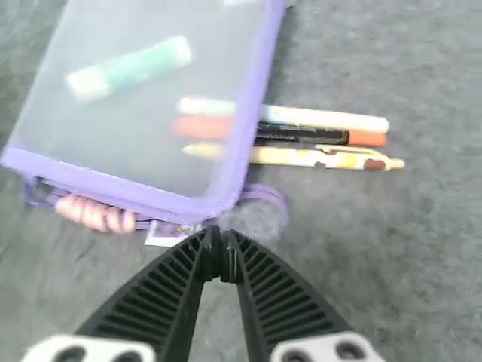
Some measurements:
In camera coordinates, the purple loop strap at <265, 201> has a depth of 21.8 cm.
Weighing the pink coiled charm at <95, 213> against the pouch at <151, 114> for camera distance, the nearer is the pink coiled charm.
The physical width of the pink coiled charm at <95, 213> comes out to 1.6 cm.
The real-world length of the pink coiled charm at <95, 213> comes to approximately 4.9 cm.
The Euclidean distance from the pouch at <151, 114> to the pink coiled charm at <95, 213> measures 7.8 cm.
